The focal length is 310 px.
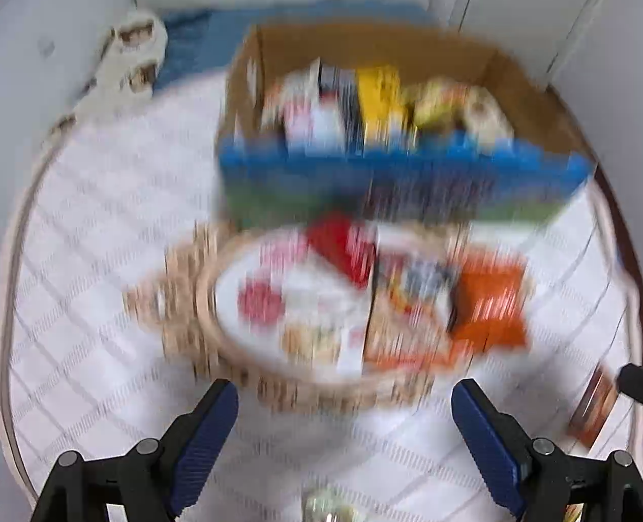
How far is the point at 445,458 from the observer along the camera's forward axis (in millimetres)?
207

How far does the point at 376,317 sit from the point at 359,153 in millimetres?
130

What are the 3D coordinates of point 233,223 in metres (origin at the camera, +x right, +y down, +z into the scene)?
(-0.078, -0.034, 0.269)

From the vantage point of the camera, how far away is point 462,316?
0.236 m

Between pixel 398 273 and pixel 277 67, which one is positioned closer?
pixel 398 273

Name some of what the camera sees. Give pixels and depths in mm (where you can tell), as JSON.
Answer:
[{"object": "round woven basket", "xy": [211, 297], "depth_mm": 250}, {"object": "white quilted mattress", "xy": [102, 235], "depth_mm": 252}, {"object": "brown packet", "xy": [594, 402], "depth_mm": 202}, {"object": "open cardboard box", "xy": [518, 83], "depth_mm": 295}, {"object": "orange pack", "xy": [490, 301], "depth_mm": 228}, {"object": "small clear wrapped sweet", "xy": [333, 517]}]

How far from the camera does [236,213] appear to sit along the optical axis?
253 millimetres

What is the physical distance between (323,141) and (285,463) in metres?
0.284

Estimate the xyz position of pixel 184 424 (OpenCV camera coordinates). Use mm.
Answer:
(-42, 47, 78)

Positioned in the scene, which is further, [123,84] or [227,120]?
[123,84]

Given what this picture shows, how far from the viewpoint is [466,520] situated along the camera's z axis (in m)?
0.175

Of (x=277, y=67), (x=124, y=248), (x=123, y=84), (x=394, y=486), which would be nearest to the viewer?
(x=394, y=486)

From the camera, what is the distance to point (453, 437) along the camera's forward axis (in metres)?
0.213

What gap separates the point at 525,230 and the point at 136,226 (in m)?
0.391

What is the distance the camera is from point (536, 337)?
24.4cm

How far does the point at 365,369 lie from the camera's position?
9.46 inches

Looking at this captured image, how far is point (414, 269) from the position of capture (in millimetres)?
266
